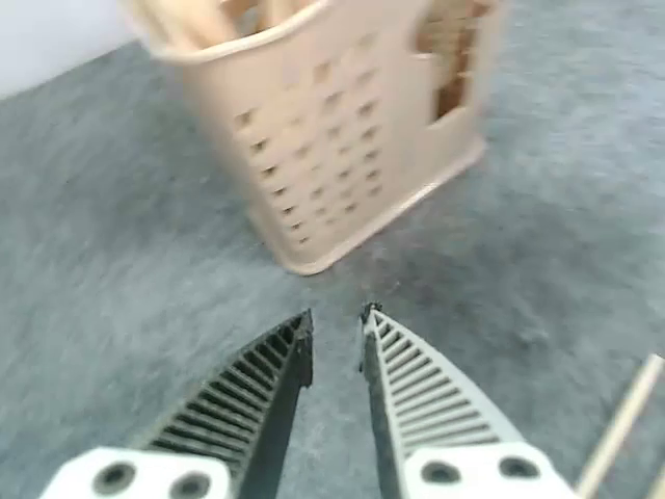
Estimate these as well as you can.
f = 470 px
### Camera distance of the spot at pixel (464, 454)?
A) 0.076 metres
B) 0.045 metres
A)

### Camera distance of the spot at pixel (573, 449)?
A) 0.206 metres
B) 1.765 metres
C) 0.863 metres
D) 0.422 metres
A)

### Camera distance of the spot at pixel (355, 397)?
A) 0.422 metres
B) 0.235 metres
B)

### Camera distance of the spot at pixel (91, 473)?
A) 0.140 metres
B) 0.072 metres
B)

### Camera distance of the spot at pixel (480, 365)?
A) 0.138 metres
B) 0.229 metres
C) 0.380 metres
B)

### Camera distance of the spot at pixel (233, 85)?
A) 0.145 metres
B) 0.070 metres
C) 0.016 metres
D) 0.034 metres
A)

